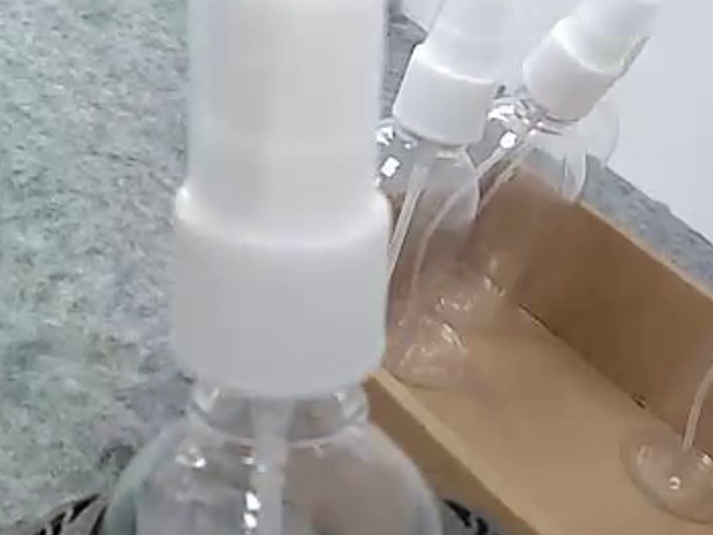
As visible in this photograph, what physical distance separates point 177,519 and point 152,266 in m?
0.226

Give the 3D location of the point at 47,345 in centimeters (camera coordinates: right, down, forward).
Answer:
(-9.5, 2.4, 27.5)

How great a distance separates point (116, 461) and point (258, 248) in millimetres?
185

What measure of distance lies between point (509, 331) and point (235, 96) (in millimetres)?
291

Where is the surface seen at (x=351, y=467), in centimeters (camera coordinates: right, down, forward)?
(-0.1, 2.3, 10.3)

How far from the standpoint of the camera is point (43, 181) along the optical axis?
0.337m

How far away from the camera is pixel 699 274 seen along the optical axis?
45.6 cm

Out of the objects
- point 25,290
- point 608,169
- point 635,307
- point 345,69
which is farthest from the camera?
point 608,169

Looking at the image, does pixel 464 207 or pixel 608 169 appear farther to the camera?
pixel 608 169

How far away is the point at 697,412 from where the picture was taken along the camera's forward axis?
33.4 centimetres

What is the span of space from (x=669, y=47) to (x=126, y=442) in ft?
1.162

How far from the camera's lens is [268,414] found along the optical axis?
97 mm

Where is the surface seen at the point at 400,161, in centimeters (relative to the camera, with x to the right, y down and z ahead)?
(1.1, -2.7, 23.7)

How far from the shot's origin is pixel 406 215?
0.254m

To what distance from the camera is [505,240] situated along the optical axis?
0.316 meters

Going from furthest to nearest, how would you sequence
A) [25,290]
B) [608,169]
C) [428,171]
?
1. [608,169]
2. [25,290]
3. [428,171]

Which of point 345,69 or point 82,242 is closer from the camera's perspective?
point 345,69

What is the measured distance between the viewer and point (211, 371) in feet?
0.306

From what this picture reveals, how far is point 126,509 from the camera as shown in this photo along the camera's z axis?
10.9cm

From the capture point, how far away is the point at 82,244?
1.040ft

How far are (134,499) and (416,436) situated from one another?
126 millimetres

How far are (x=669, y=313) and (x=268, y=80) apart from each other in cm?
28.6

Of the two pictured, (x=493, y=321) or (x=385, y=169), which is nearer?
(x=385, y=169)
